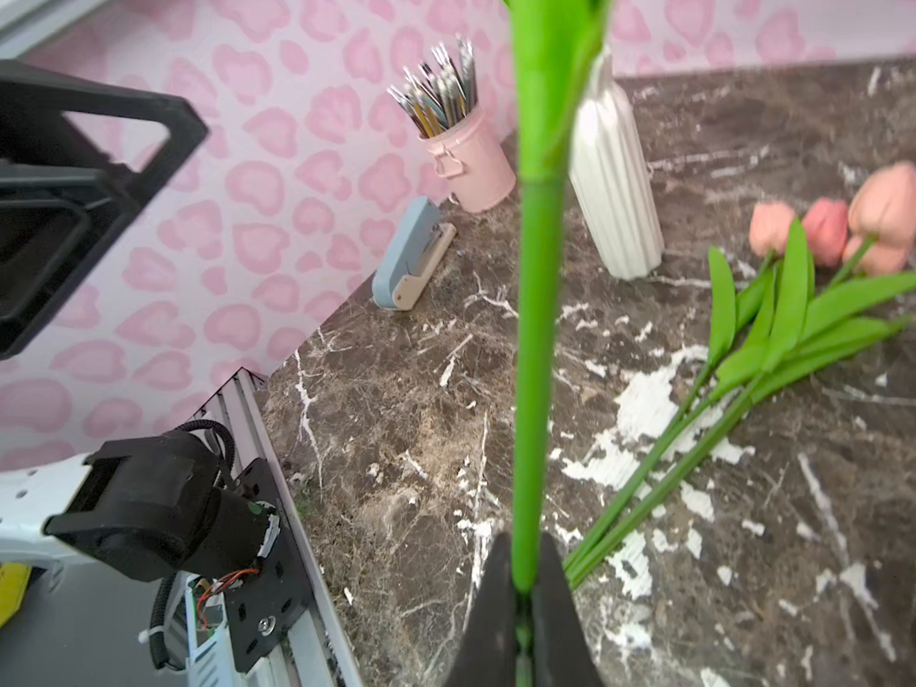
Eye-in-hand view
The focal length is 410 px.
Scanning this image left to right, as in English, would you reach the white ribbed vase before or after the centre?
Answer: after
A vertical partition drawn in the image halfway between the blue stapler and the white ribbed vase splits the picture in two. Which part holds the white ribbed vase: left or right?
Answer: right
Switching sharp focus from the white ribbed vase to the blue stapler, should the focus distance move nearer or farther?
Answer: farther
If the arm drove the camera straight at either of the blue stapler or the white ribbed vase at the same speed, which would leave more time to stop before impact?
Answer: the blue stapler
